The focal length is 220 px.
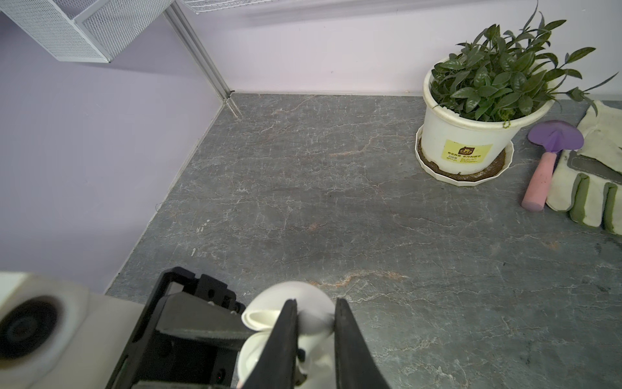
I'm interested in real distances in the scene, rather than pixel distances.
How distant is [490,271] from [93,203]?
767 millimetres

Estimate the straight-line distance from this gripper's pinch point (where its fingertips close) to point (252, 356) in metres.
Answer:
0.035

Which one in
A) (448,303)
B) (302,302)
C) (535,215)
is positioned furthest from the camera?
(535,215)

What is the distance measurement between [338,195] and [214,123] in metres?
0.476

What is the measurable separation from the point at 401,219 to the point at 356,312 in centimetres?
17.2

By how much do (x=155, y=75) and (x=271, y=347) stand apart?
713 mm

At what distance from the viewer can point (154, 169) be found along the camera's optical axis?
580mm

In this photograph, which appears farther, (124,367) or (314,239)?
(314,239)

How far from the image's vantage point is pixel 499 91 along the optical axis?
0.267 meters

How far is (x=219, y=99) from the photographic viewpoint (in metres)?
0.758

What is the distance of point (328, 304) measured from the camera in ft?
0.308

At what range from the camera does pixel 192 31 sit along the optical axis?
0.623 m

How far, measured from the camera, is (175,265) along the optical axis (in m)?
0.474

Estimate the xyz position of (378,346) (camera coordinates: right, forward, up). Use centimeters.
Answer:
(9.8, 32.5, -21.8)

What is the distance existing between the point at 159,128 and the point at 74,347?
0.610 m

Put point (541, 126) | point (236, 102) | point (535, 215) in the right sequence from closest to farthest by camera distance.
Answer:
point (535, 215), point (541, 126), point (236, 102)

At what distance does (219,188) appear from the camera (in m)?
0.551

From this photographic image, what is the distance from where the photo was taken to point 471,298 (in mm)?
325

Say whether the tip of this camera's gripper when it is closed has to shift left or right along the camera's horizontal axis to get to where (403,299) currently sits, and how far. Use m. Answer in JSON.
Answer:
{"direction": "right", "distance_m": 0.143}

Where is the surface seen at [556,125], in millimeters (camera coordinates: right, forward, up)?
(454, 405, 109)

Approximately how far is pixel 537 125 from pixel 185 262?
2.477ft

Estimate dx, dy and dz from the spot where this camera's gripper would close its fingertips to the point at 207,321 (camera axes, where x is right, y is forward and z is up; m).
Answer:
(-0.062, 0.033, -0.022)

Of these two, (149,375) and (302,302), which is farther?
(149,375)

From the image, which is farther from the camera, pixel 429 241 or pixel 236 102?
pixel 236 102

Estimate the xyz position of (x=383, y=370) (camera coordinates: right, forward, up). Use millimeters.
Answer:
(100, 310, -241)

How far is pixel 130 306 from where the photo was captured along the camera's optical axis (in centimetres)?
13.7

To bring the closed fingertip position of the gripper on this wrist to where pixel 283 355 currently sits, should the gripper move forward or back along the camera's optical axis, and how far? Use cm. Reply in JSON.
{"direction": "back", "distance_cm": 3.0}
